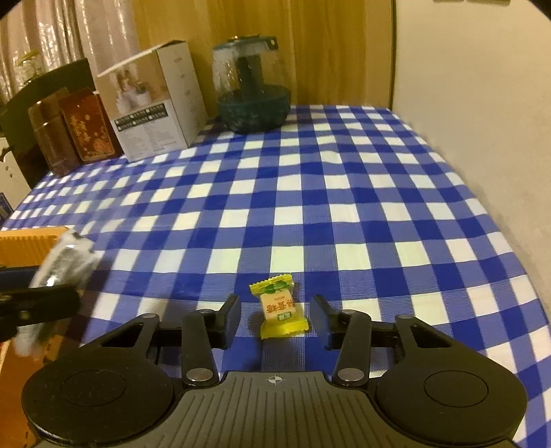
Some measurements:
Going straight from the surface at (261, 201) to the surface at (360, 61) covers 381 millimeters.
Measured point to point, the surface at (285, 271) and the surface at (206, 120) are 406 millimeters apart.
The surface at (285, 271) has a depth from the camera of 206 millimeters.
In this photo, of the surface at (206, 120) and the surface at (195, 207), the more distant one is the surface at (206, 120).
The camera sees the surface at (261, 201) at a depth of 274 millimeters.
From the lens, the surface at (295, 203) is about 266 millimeters away.
Comparing how far the surface at (360, 61) and the surface at (406, 348) are from the camera, the nearer is the surface at (406, 348).
